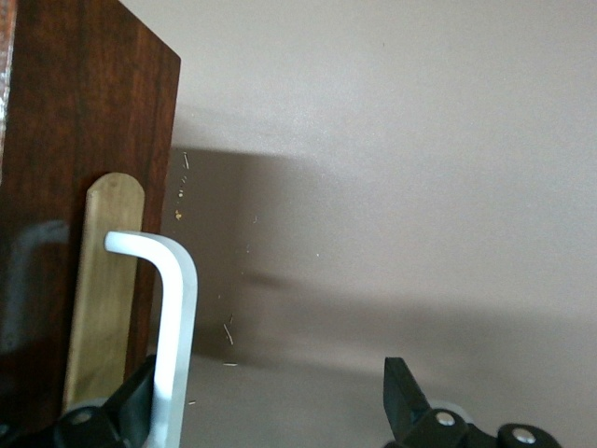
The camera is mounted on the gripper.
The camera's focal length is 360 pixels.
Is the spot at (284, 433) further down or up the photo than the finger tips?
down

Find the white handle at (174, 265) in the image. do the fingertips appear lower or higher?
lower

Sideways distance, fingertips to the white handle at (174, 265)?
left 3.3 centimetres

